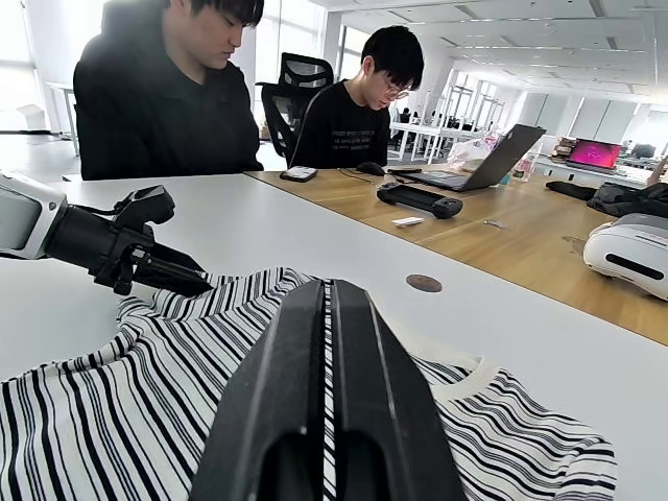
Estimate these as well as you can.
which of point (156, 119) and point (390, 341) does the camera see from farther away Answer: Point (156, 119)
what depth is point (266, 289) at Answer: Approx. 37.3 centimetres
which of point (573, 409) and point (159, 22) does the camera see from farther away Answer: Point (159, 22)
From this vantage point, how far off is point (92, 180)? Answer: Approx. 69.5 centimetres
